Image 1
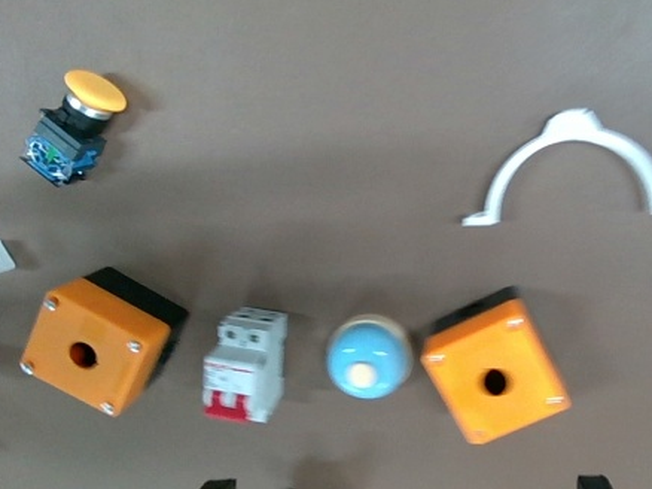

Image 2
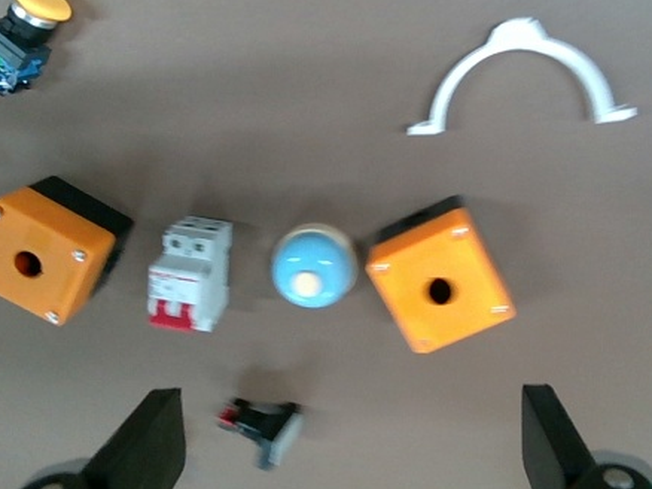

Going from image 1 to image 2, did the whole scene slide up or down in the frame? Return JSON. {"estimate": "up"}
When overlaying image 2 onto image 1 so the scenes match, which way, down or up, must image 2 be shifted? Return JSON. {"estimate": "down"}
